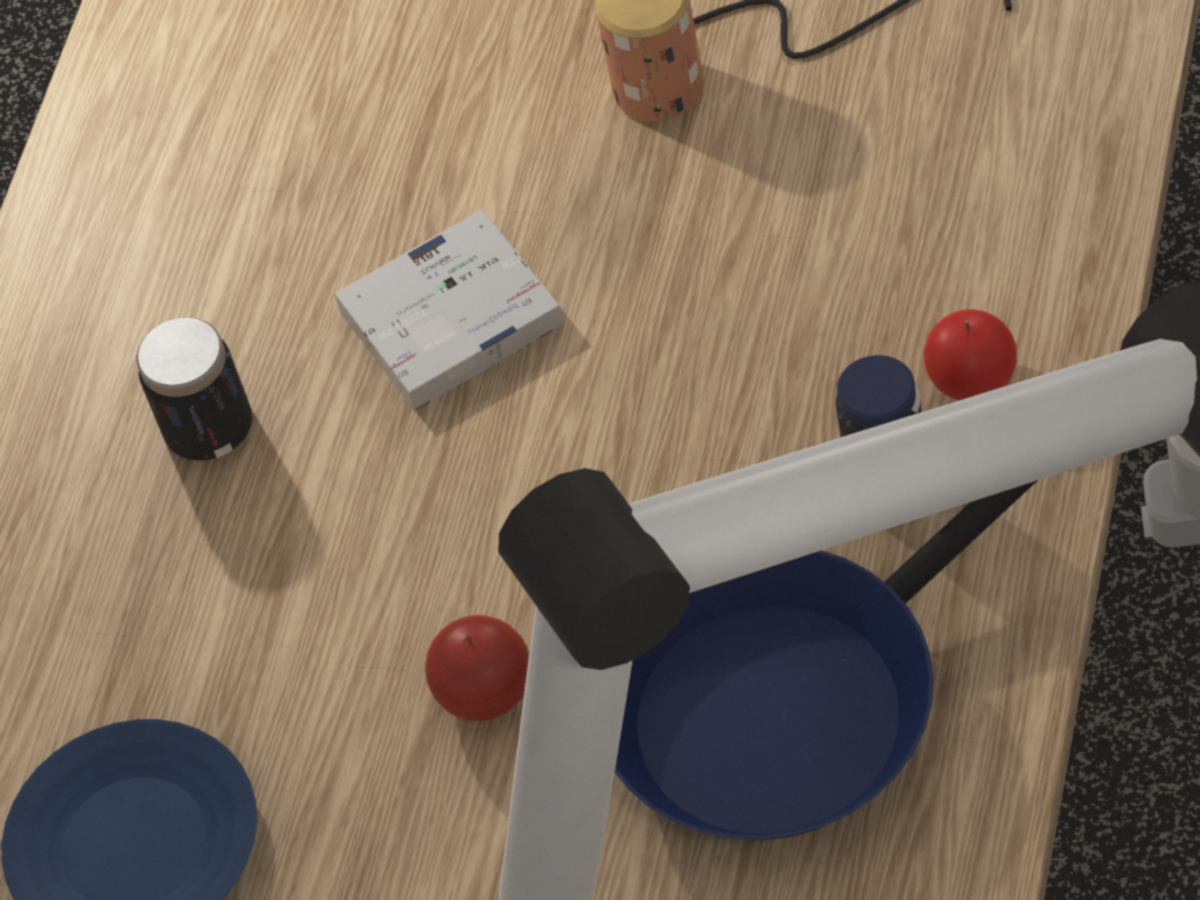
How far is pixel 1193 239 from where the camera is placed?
360.6 centimetres

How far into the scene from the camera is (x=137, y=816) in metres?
2.612

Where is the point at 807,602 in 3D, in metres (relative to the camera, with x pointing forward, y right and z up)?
(2.630, 0.149, -0.110)

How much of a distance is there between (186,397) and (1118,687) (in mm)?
1023

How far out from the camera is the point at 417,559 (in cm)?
270.9

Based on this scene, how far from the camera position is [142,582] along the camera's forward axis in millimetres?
2732

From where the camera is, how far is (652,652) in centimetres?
262.0

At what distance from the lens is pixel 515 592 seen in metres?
2.681

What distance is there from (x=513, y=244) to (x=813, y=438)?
310mm

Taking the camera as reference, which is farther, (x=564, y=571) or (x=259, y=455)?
(x=259, y=455)

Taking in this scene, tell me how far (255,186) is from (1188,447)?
0.979 m

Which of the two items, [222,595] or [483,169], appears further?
[483,169]

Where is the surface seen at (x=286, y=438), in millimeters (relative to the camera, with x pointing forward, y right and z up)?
(2790, -239, 9)

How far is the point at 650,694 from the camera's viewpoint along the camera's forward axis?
8.563 feet

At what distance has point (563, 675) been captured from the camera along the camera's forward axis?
6.719ft

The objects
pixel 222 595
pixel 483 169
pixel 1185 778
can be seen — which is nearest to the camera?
pixel 222 595

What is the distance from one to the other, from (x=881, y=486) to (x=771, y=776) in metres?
0.539
